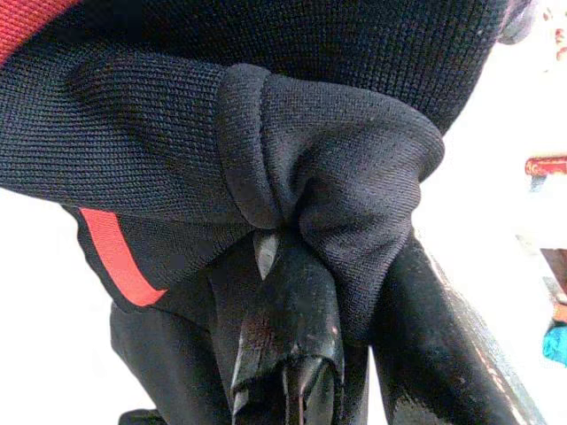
1. Distance from camera to point <70, 335>: does it exceed 0.5 m?
Options: Yes | No
Yes
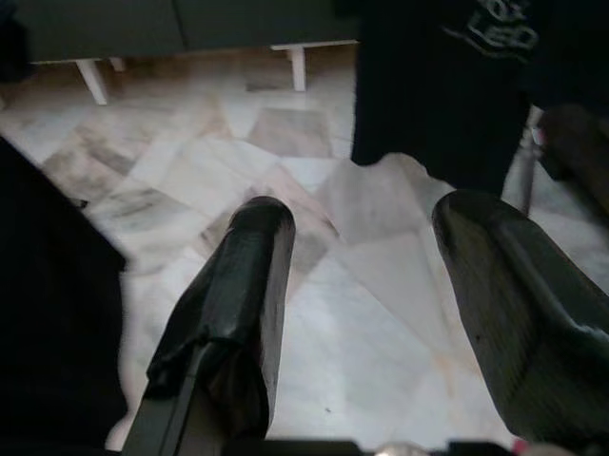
2. Distance from camera to point <98, 201>: does it exceed 2.3 m?
Options: No | Yes
No
